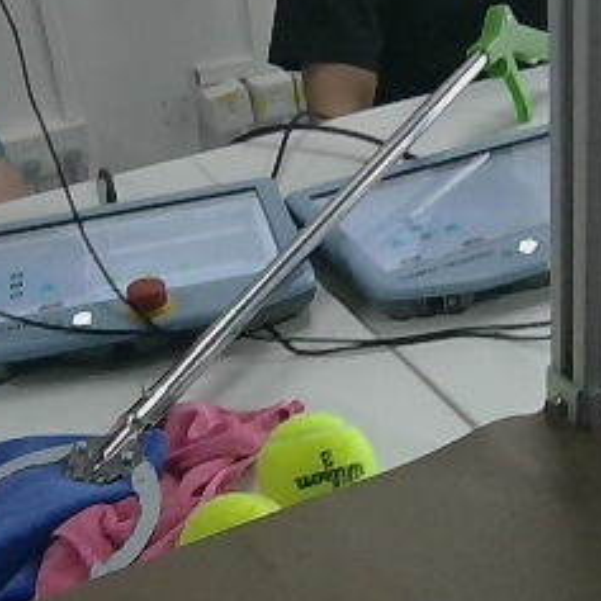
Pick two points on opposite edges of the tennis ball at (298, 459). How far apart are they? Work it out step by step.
Actual size ≈ 6.4 cm
Endpoints: (257, 476), (363, 434)
Apparent size = sqrt((363 - 257)^2 + (476 - 434)^2) = 114 px
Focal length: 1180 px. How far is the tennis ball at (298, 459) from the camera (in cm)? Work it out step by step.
Depth = focal length * actual size / apparent size = 1180 * 6.4 / 114 = 66.2 cm
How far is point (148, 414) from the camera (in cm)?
75.0
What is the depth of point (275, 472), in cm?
65.4
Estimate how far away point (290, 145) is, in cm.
119.6
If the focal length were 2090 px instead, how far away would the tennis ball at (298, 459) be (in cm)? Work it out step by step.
Depth = focal length * actual size / apparent size = 2090 * 6.4 / 114 = 117.3 cm
